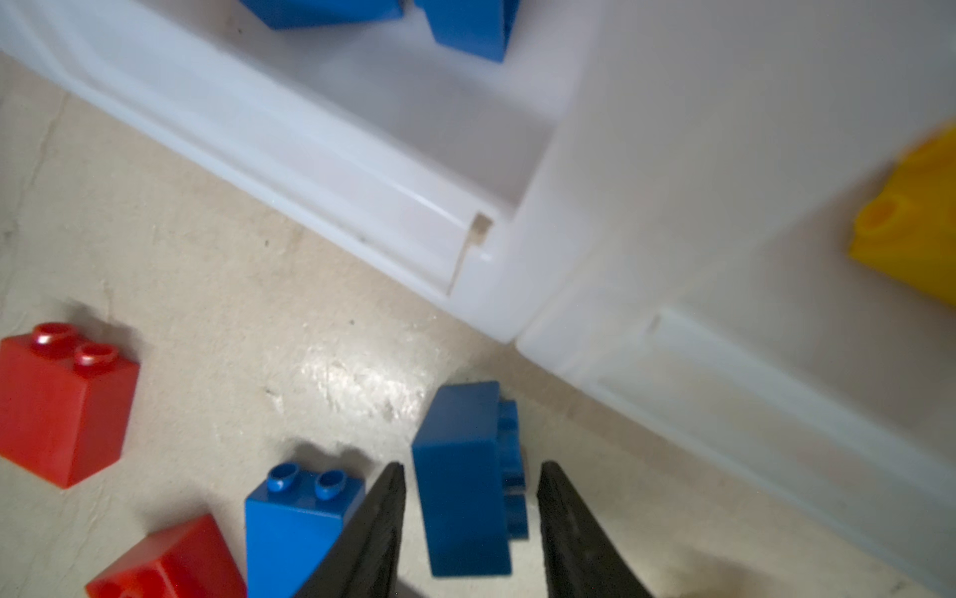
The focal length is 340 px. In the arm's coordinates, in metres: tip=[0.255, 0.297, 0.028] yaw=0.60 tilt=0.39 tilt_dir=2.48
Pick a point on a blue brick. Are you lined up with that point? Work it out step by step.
Blue brick: at (463, 481)
Going straight down, the gripper lands at: (469, 487)
Gap right in the picture ~ 0.001 m
Gap up in the picture ~ 0.012 m
Picture right, in the arm's axes = (cos(yaw), sin(yaw)) = (cos(0.60), sin(0.60)) = (0.825, 0.565)
Picture up, in the arm's axes = (-sin(yaw), cos(yaw)) = (-0.565, 0.825)
Move = gap right * picture right + gap up * picture up = 0.001 * (0.825, 0.565) + 0.012 * (-0.565, 0.825) = (-0.006, 0.010) m
Target = tip + move = (0.255, 0.297) + (-0.006, 0.010) = (0.249, 0.307) m
Length of the move = sqrt((-0.006)**2 + 0.010**2) = 0.012 m
Lined up (within 0.02 m)? 0.012 < 0.02, so yes
